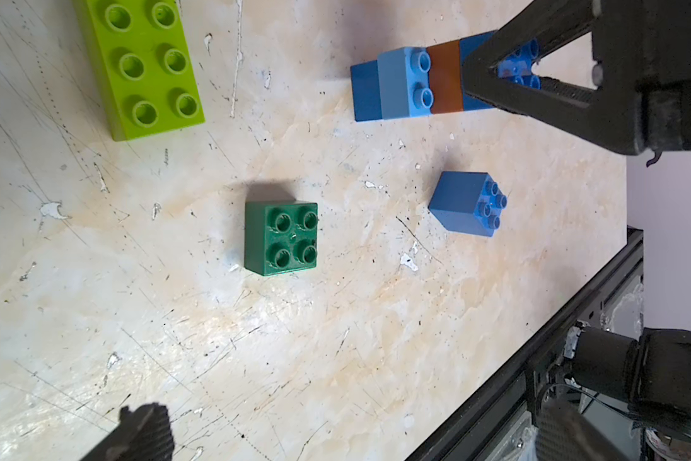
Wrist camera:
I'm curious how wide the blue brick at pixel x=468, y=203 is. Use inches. Roughly 2.0 inches
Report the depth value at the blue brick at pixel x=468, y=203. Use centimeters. Roughly 29.1 centimeters
